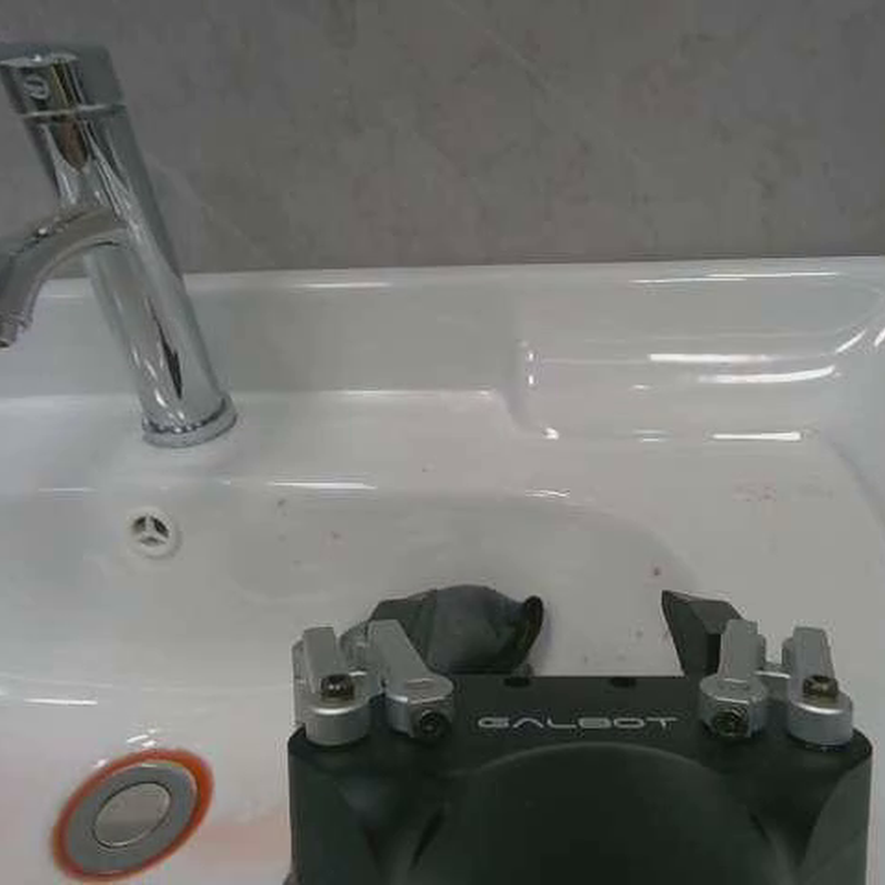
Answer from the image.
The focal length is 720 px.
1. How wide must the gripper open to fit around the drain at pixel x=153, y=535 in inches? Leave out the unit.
1.1
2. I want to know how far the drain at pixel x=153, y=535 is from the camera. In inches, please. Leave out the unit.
14.4
